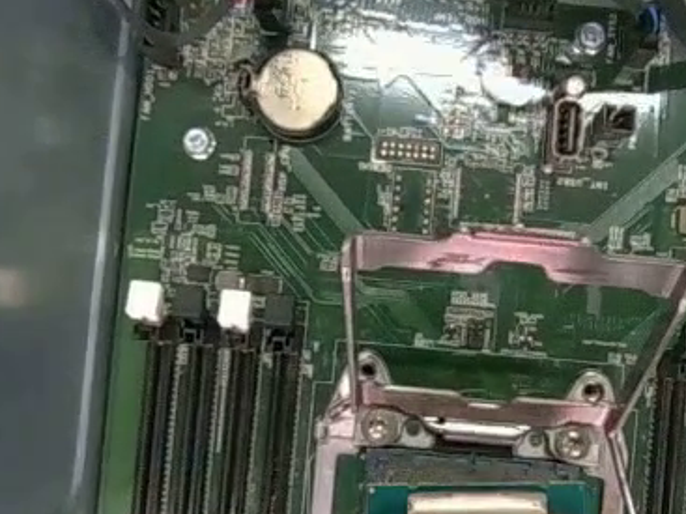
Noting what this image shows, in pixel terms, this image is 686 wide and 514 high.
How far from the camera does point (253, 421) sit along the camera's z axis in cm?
18.3

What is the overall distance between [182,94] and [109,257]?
0.044m

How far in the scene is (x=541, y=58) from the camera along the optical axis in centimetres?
18.5

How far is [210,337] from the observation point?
0.182 meters

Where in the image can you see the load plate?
(513, 260)

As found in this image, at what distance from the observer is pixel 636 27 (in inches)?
6.65

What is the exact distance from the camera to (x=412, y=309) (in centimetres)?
18.3

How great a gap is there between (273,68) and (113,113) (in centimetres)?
4.0

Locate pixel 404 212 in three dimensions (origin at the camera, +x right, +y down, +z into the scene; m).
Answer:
(0.016, -0.011, 0.185)

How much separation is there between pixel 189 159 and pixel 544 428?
0.360 feet

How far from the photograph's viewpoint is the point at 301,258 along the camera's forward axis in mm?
187

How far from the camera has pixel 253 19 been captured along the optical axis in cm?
19.3

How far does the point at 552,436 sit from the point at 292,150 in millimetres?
95

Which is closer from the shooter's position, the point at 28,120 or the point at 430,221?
the point at 28,120

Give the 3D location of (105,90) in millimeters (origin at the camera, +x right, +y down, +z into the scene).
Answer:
(-55, -38, 183)

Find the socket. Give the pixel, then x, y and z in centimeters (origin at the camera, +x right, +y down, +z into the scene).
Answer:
[473, 428], at (3.1, 4.1, 17.3)

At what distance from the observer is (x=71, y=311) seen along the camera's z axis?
0.174 m

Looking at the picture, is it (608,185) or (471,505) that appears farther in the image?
(608,185)
